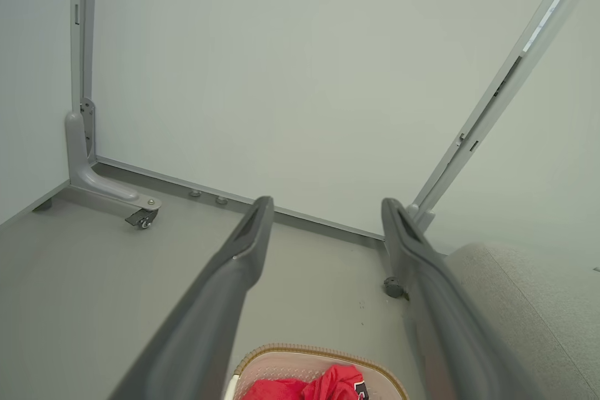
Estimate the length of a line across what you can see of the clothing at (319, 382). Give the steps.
Actual size ≈ 18.3 cm
Opposite edges: (254, 382), (364, 382)
Size in pixels = 364 − 254 = 110 px
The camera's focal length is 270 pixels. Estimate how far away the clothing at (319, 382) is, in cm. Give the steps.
Depth = focal length × actual size / size in pixels = 270 × 18.3 / 110 = 44.9 cm
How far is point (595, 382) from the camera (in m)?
0.369
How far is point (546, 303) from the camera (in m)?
0.486
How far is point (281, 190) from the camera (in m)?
0.830
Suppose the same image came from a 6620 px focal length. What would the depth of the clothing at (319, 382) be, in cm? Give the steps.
Depth = focal length × actual size / size in pixels = 6620 × 18.3 / 110 = 1101.3 cm
